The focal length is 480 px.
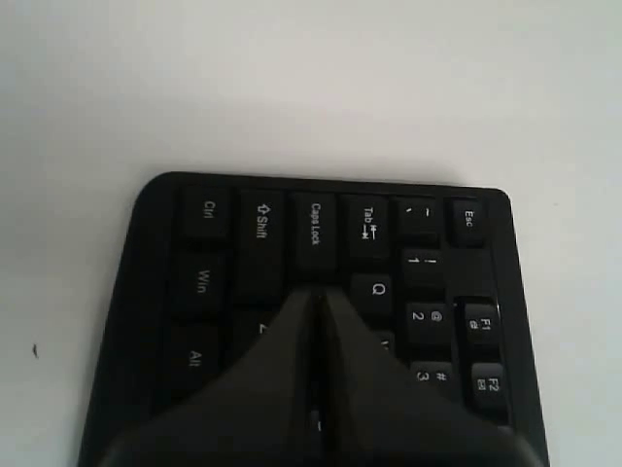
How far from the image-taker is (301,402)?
67mm

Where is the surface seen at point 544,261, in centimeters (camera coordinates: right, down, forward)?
(9.8, 2.0, 20.1)

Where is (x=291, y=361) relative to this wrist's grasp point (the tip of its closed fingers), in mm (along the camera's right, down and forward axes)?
(-5, -9, -40)

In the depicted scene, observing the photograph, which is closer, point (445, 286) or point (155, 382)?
point (155, 382)

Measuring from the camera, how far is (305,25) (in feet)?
0.73

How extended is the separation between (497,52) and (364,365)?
20.4 cm

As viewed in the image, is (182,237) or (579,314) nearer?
(182,237)

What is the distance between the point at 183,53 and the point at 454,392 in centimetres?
16.9

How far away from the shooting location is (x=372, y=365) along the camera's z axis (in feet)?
0.26

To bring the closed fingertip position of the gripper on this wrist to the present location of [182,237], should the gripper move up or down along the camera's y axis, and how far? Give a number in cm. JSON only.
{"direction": "up", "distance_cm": 2.5}

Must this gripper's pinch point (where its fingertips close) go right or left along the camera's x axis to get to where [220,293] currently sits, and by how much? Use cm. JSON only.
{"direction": "left", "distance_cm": 3.1}

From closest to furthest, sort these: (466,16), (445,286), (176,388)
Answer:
(176,388)
(445,286)
(466,16)

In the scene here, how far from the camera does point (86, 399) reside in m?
0.16

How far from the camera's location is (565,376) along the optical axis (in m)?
0.19

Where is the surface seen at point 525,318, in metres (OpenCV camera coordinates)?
(0.075, 0.037, 0.169)

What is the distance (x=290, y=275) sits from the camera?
6.38 inches

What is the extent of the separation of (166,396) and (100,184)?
0.273 ft

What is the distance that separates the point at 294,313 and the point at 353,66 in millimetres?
149

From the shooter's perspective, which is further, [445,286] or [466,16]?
[466,16]

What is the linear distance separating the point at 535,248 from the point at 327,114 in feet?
0.34

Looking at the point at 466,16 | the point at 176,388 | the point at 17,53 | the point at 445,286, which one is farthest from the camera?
the point at 466,16

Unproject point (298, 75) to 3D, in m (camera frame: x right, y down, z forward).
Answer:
(-0.005, -0.061, 0.212)

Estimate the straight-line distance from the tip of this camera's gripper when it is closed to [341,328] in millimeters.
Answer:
30

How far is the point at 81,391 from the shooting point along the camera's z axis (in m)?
0.16

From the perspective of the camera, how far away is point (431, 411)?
64mm

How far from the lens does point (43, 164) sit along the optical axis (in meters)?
0.18

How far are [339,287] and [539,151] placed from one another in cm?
12.2
